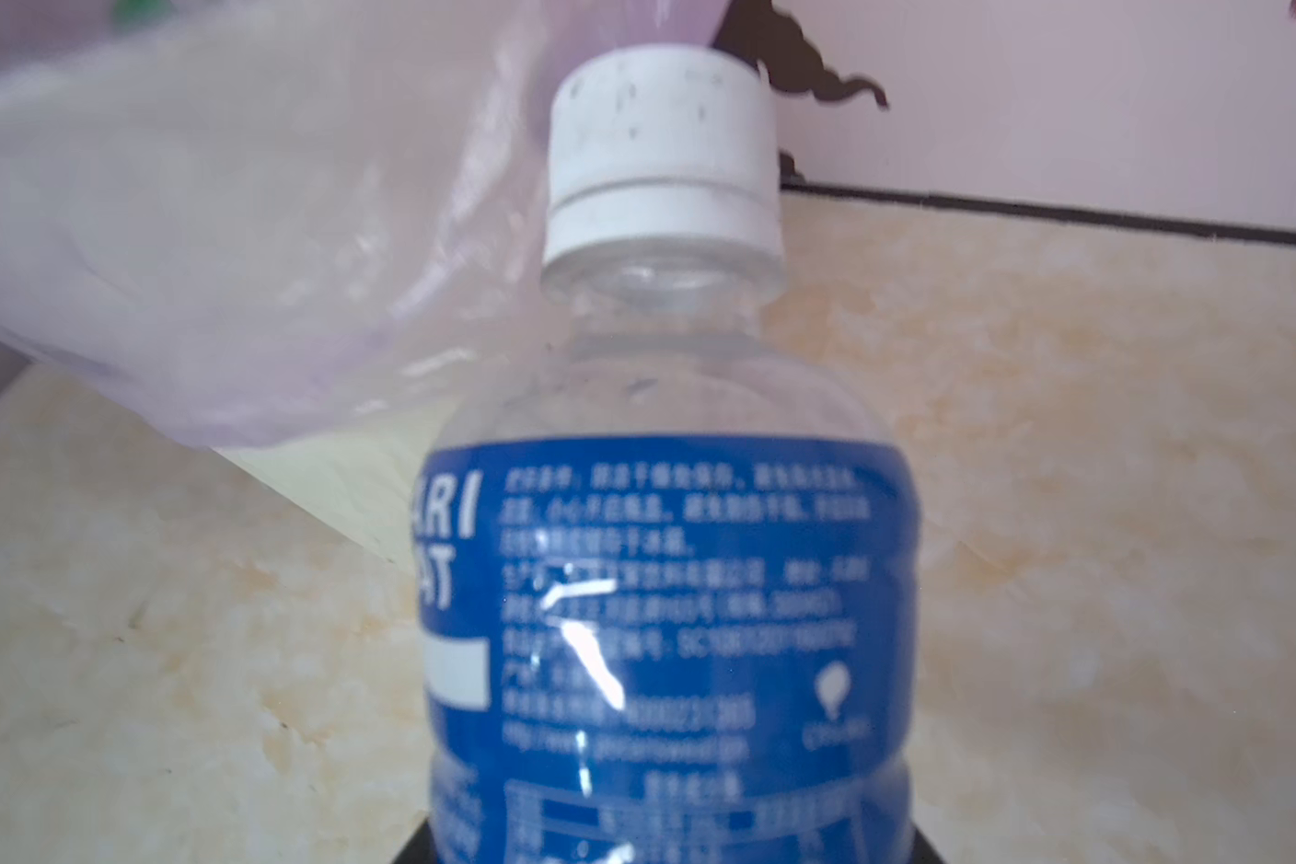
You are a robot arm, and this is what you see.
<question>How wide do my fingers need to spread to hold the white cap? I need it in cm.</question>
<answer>2.6</answer>
